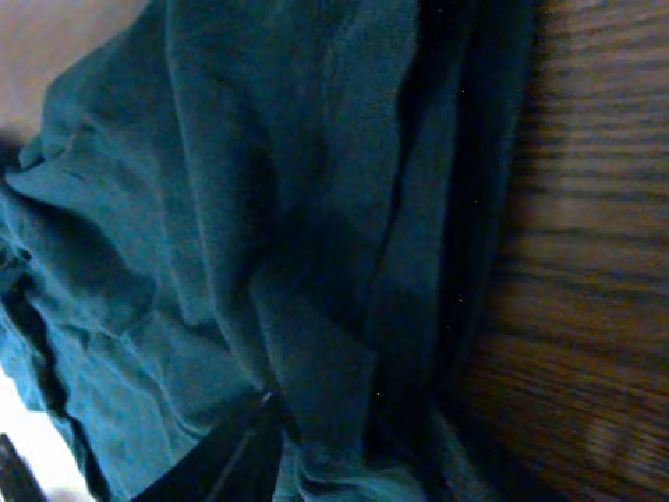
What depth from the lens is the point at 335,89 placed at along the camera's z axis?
0.092 metres

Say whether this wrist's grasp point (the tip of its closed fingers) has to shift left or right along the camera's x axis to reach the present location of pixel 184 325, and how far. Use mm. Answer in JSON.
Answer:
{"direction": "left", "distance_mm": 54}

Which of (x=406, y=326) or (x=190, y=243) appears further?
(x=190, y=243)

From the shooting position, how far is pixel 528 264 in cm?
7.9

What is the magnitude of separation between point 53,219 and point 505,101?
9.19 inches

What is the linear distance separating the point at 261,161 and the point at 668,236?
82 mm

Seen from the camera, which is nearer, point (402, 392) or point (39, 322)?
point (402, 392)

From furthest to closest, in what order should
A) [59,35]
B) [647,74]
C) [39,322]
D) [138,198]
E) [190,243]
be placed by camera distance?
1. [39,322]
2. [59,35]
3. [138,198]
4. [190,243]
5. [647,74]

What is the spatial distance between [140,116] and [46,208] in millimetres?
126

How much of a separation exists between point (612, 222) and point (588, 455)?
0.041m

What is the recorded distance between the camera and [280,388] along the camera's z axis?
0.325 feet

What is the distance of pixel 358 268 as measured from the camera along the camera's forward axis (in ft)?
0.315

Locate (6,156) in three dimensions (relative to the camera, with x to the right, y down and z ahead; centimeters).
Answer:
(-21.7, -6.2, 30.4)

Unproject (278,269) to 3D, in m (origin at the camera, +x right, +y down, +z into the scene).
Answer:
(-0.013, 0.004, 0.108)

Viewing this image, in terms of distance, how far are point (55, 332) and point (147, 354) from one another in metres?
0.163

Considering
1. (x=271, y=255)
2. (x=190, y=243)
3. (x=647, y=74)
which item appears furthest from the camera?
(x=190, y=243)

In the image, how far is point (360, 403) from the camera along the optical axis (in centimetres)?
9.0

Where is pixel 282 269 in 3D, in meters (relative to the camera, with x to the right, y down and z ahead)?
(-0.012, 0.004, 0.108)

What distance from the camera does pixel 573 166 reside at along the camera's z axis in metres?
0.071

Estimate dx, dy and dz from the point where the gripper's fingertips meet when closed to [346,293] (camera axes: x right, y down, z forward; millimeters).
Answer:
(0, -25, 4)

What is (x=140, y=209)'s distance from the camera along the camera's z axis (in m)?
0.173

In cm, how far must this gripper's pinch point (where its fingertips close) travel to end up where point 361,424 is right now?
0.6

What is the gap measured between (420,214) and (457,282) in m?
0.015

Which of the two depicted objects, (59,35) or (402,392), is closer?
(402,392)

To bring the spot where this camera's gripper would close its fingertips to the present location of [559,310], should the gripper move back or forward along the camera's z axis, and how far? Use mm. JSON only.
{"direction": "back", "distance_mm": 19}

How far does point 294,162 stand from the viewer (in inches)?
4.12

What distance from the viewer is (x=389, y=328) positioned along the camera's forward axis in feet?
0.302
